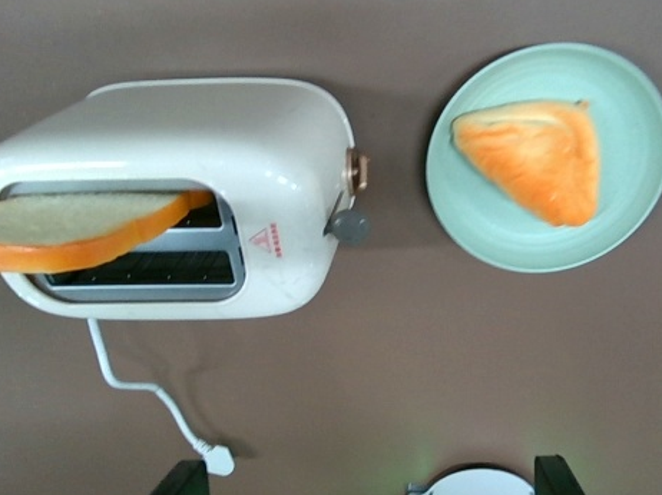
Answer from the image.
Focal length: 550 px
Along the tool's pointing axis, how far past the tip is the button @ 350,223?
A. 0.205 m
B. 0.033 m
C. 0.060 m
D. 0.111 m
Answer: A.
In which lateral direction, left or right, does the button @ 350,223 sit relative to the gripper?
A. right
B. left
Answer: B.
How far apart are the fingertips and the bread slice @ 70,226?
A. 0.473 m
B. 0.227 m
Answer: B.
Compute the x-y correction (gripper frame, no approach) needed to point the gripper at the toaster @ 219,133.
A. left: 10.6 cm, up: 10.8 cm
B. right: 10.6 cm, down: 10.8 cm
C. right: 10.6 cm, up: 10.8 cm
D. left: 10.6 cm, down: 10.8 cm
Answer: A.
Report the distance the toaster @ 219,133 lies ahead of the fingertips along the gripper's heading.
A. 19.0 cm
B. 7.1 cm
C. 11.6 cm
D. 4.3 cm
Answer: A.
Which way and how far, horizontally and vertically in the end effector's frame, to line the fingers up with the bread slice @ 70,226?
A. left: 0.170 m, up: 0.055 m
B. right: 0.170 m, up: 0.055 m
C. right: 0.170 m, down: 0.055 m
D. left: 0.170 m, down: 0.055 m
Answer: A.
